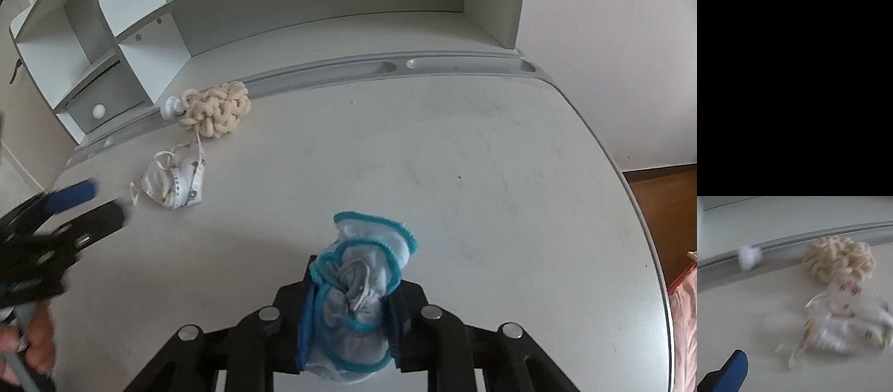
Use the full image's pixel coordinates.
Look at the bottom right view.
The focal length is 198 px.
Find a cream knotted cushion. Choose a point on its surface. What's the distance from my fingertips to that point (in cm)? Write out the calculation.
Where the fingertips would meet: at (821, 348), depth ≈ 13.1 cm
Cream knotted cushion: at (842, 260), depth ≈ 17.0 cm
Ahead = object depth - fingertip depth = 17.0 - 13.1 = 3.9 cm
Right of the fingertips ≈ 1.8 cm
Down from the fingertips ≈ -6.7 cm
Straight-line distance = √(ahead² + right² + down²) = √(3.9² + 1.8² + (-6.7)²) = 8.0 cm
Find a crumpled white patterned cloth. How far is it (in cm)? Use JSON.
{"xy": [850, 324], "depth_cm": 14.8}
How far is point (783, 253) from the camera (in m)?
0.226
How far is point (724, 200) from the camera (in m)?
0.301
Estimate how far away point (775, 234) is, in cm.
24.9
